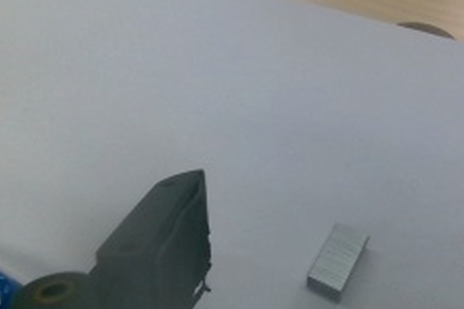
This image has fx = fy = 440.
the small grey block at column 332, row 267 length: 25 millimetres
